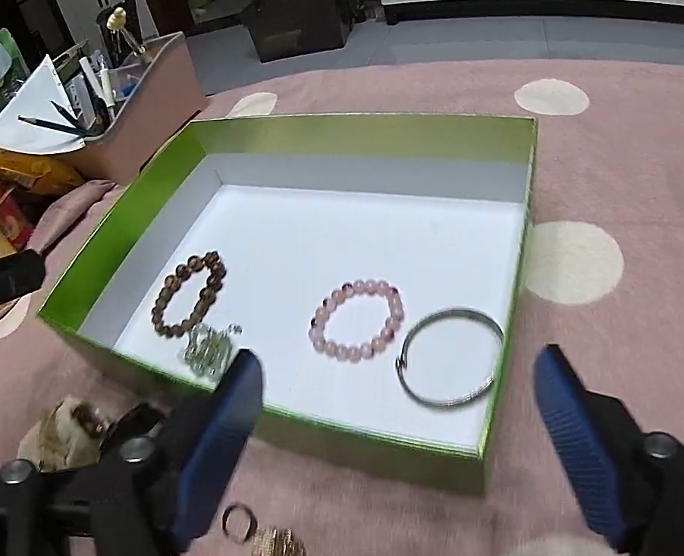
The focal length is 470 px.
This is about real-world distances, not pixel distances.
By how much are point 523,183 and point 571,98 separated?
0.16 metres

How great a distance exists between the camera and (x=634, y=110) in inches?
13.57

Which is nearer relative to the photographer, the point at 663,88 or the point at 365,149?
the point at 365,149

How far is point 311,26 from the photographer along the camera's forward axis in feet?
5.23

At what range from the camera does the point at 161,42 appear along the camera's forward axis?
0.50 metres

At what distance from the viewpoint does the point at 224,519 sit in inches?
8.78

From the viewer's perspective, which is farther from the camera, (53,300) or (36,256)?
(53,300)

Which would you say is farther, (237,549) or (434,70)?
(434,70)

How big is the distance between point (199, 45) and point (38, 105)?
2029mm

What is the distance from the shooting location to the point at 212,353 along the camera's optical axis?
0.29 metres

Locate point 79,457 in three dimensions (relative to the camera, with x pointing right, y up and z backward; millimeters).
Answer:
(-161, -110, -235)

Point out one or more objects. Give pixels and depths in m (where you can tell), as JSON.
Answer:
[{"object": "brown bead bracelet", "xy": [186, 293]}, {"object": "small ring", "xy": [240, 523]}, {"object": "pink polka-dot cloth", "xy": [674, 348], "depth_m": 0.211}, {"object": "green box", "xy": [287, 428], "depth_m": 0.192}, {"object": "silver bangle", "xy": [450, 357]}, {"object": "pink bead bracelet", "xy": [359, 319]}]

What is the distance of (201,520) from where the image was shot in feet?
0.25

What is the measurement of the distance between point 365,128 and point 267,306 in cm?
13.7

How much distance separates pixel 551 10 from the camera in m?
1.44

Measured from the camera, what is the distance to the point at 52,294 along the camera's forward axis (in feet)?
0.88

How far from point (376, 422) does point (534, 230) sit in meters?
0.16

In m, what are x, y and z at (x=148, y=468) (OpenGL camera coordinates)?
(-0.036, -0.035, -0.075)
